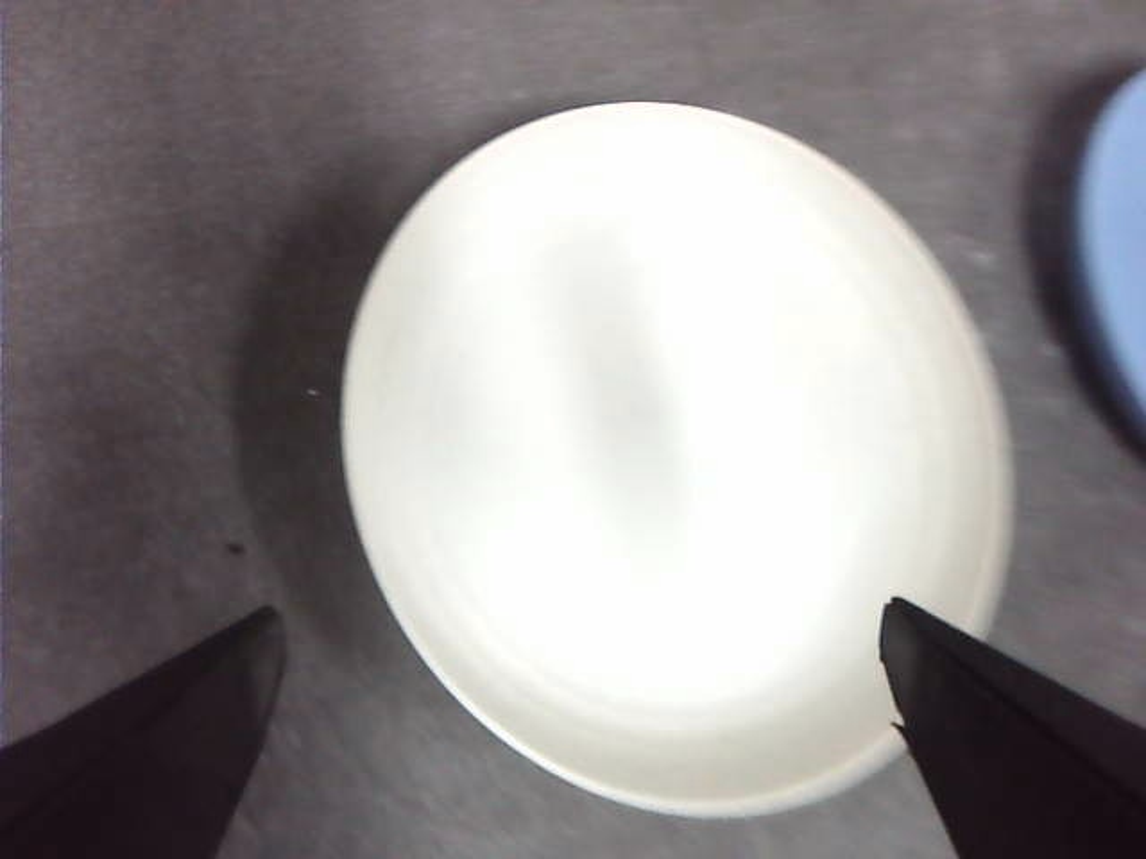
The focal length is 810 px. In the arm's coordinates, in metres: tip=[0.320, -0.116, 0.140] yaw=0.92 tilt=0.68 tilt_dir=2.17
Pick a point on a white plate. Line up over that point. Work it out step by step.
White plate: at (674, 416)
Where the gripper would land: (498, 644)
Offset right in the picture ≈ 0.056 m
Offset up in the picture ≈ 0.070 m
Picture right, in the arm's axes = (cos(yaw), sin(yaw)) = (cos(0.92), sin(0.92)) = (0.606, 0.796)
Picture up, in the arm's axes = (-sin(yaw), cos(yaw)) = (-0.796, 0.606)
Move = offset right * picture right + offset up * picture up = 0.056 * (0.606, 0.796) + 0.070 * (-0.796, 0.606) = (-0.022, 0.087) m
Target = tip + move = (0.320, -0.116) + (-0.022, 0.087) = (0.298, -0.029) m
Distance to move = sqrt((-0.022)^2 + 0.087^2) = 0.090 m
Already lined up (within 0.02 m)? 0.090 >= 0.02, so no
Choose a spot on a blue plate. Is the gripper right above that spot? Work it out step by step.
Blue plate: at (1112, 187)
Where the gripper would land: (498, 644)
Offset right in the picture ≈ 0.236 m
Offset up in the picture ≈ 0.172 m
Picture right, in the arm's axes = (cos(yaw), sin(yaw)) = (cos(0.92), sin(0.92)) = (0.606, 0.796)
Picture up, in the arm's axes = (-sin(yaw), cos(yaw)) = (-0.796, 0.606)
Move = offset right * picture right + offset up * picture up = 0.236 * (0.606, 0.796) + 0.172 * (-0.796, 0.606) = (0.006, 0.292) m
Target = tip + move = (0.320, -0.116) + (0.006, 0.292) = (0.326, 0.176) m
Distance to move = sqrt(0.006^2 + 0.292^2) = 0.292 m
Lined up (within 0.02 m)? 0.292 >= 0.02, so no
